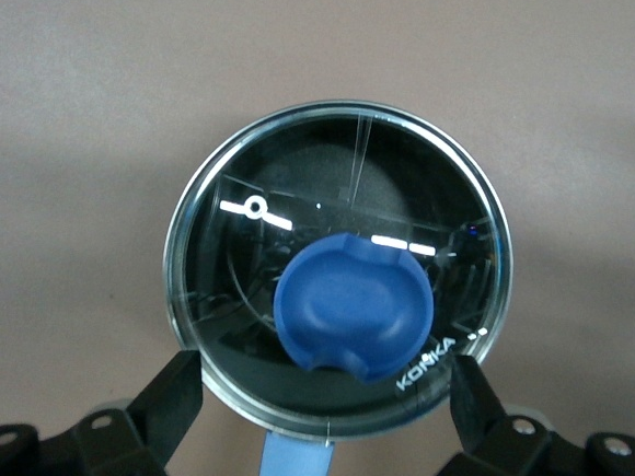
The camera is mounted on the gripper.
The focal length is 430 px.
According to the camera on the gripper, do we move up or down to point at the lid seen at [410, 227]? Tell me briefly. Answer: Should be up.
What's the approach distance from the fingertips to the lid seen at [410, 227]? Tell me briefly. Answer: Approximately 8.7 cm.
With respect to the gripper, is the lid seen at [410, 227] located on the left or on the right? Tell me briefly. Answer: Right, I think.
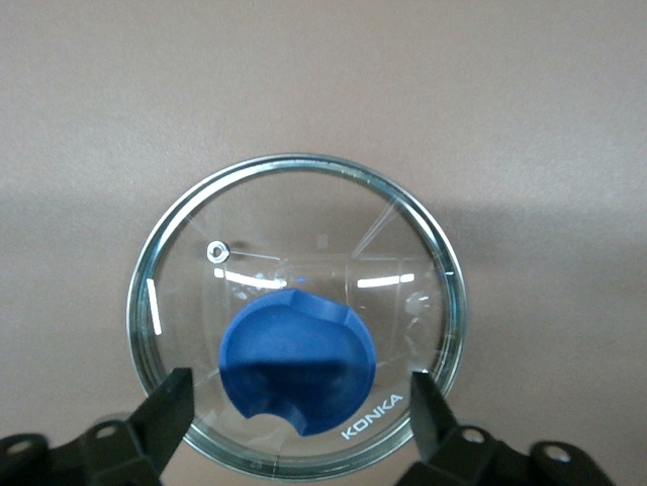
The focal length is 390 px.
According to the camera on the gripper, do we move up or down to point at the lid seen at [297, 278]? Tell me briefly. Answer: Should be up.
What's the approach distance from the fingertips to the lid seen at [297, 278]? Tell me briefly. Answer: Approximately 4.6 cm.
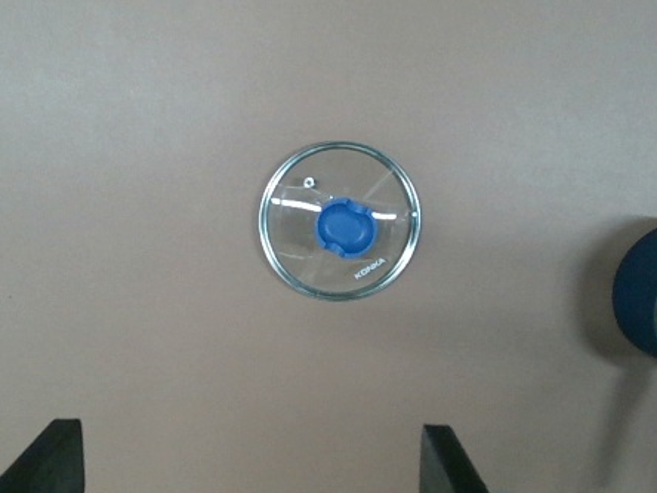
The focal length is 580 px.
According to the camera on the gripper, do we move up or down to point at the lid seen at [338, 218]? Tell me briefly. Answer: Should be up.
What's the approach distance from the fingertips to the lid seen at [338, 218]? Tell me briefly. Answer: Approximately 41.6 cm.
